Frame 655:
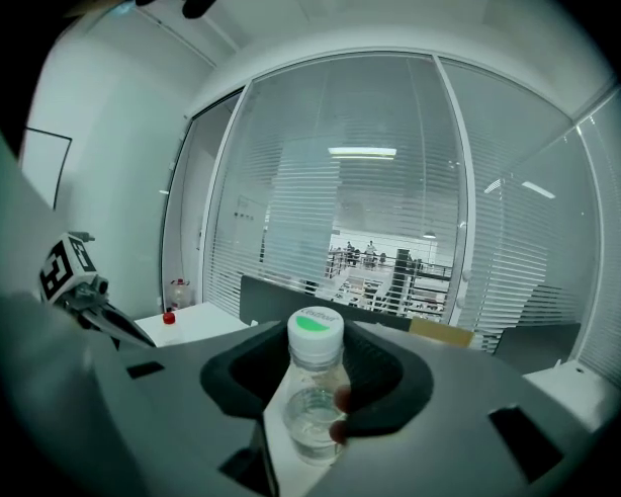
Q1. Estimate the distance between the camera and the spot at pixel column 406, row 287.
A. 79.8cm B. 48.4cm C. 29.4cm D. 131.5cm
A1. B.

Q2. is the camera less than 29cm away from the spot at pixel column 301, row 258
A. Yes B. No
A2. B.

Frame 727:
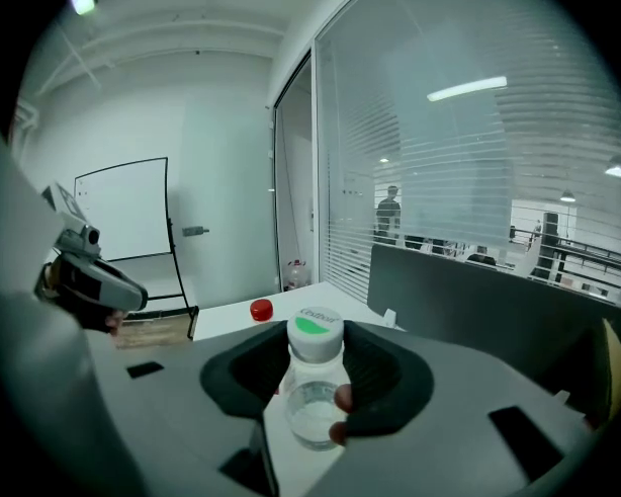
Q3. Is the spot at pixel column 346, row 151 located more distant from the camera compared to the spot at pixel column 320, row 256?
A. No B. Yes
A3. A.

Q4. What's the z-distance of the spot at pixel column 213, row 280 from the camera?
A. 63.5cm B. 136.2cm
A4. B.

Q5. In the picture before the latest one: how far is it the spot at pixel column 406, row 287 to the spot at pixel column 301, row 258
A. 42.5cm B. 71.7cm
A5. A.

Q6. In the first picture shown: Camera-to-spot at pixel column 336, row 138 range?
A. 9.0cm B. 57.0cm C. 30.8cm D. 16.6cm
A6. B.

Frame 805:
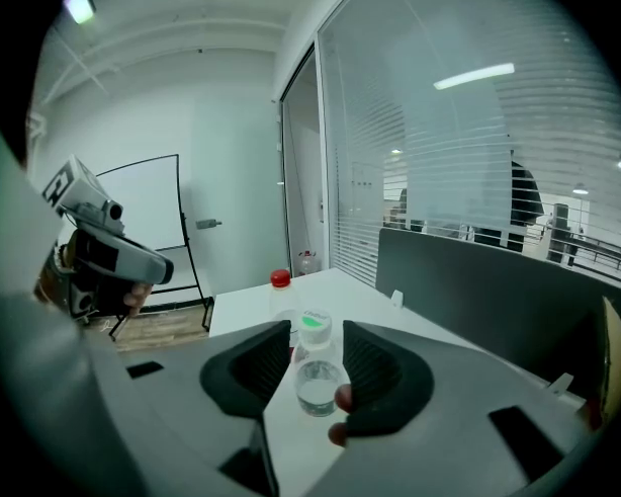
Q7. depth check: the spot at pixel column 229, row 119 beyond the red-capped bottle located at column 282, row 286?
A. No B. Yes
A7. B.

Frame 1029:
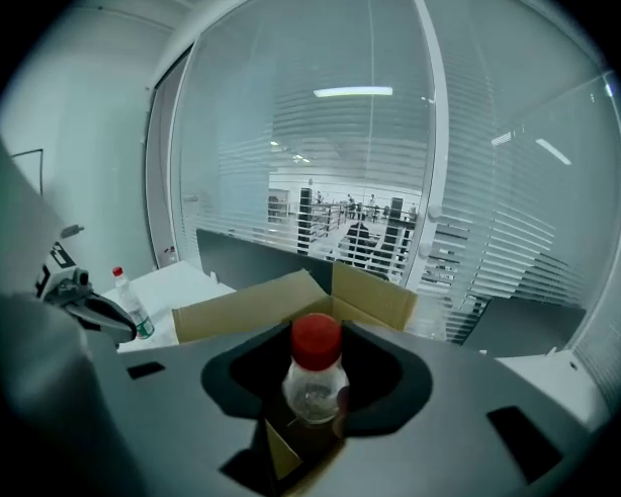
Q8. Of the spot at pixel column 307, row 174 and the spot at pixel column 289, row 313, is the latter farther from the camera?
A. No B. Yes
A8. A.

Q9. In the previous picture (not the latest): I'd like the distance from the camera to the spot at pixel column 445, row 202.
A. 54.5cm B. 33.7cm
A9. B.

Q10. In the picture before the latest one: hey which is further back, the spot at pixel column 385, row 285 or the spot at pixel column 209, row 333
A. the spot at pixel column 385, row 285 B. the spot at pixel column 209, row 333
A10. B.

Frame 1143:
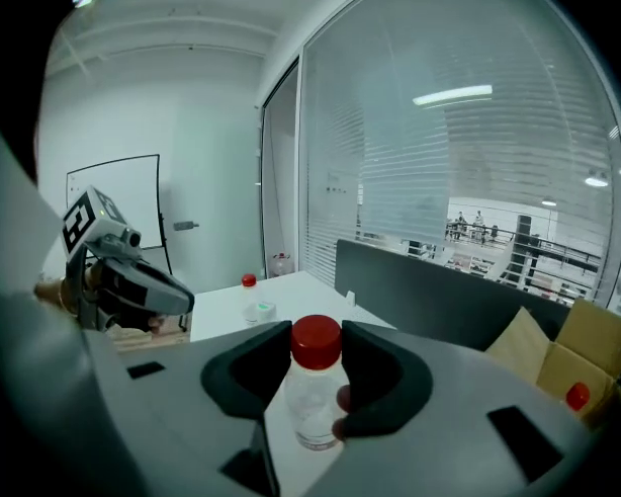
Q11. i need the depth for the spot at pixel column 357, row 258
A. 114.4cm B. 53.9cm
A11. B.

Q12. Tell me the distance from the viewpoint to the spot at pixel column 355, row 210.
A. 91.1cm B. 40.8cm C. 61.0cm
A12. C.

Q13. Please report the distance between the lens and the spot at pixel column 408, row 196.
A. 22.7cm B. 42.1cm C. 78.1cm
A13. B.

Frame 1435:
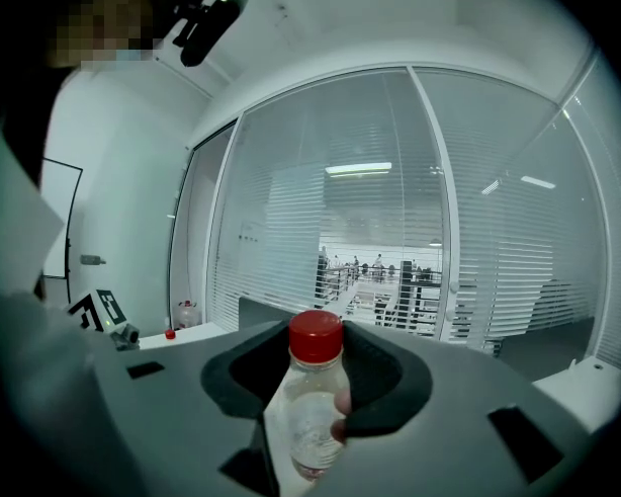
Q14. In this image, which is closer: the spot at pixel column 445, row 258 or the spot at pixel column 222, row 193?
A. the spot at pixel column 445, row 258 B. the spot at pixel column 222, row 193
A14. A.

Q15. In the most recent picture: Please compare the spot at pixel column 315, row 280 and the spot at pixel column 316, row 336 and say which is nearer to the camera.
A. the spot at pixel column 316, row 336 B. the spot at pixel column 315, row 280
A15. A.

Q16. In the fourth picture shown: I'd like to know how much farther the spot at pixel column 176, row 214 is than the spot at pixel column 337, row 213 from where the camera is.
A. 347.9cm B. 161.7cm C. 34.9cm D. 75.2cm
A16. C.

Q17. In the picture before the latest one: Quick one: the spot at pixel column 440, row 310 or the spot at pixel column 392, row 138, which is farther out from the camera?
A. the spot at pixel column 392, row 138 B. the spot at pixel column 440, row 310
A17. A.

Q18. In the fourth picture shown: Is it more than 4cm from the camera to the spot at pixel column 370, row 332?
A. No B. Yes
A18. B.

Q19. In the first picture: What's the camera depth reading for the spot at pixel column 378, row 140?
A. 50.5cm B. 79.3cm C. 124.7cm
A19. A.

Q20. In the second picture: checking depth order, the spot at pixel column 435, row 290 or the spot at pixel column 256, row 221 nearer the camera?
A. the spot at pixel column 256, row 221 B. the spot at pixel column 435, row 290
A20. B.

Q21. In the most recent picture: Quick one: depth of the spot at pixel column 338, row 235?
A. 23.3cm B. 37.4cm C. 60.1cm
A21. C.

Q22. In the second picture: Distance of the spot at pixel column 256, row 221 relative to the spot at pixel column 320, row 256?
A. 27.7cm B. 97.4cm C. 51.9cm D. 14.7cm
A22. B.

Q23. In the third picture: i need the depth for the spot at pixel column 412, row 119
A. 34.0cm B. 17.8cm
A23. A.

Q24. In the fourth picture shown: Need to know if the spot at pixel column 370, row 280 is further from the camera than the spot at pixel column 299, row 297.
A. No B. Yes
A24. A.

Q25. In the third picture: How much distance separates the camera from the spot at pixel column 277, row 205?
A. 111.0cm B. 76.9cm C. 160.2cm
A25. C.

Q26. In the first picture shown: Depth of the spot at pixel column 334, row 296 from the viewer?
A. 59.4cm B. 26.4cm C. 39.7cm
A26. A.

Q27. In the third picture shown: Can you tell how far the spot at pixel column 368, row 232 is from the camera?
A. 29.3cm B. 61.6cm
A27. B.

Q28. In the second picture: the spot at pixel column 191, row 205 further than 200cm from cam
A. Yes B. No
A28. B.

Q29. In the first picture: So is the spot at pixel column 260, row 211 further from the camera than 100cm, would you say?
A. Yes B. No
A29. B.

